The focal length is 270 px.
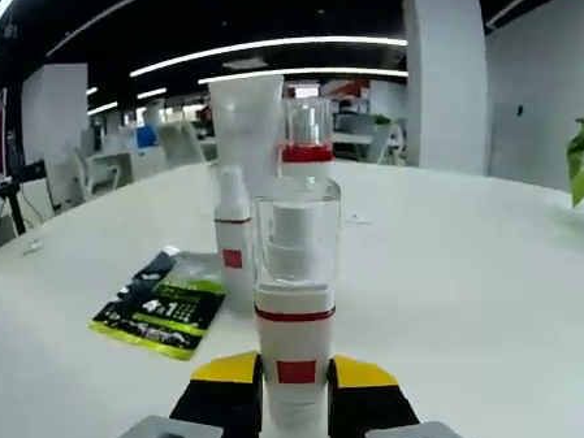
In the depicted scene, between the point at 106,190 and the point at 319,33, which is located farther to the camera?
the point at 319,33

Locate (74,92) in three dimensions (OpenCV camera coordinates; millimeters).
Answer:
(-3555, -2136, 3115)

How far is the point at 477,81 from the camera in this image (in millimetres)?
1947

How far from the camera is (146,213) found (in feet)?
1.59

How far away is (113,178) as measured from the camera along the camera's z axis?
2390 mm

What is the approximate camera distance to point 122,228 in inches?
16.24

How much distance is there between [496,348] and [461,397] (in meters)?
0.06

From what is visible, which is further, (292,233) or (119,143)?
(119,143)

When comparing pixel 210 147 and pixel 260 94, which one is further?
pixel 210 147

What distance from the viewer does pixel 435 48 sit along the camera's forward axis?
1.98m

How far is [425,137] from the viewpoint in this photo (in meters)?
2.30

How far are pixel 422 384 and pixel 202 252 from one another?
10.74 inches

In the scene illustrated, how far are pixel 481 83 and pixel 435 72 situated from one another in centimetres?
50.0

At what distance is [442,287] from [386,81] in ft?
17.98

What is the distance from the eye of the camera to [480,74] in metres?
1.91

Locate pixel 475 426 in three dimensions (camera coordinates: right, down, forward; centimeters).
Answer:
(10.9, 12.0, 9.9)

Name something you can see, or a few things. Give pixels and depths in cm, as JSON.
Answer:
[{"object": "spray bottle", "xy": [294, 302], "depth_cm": 8.8}, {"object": "leaflet", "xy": [155, 316], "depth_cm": 20.3}, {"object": "table", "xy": [507, 295], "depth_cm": 21.2}, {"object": "tube", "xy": [245, 146], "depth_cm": 19.9}]

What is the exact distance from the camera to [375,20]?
3171 mm
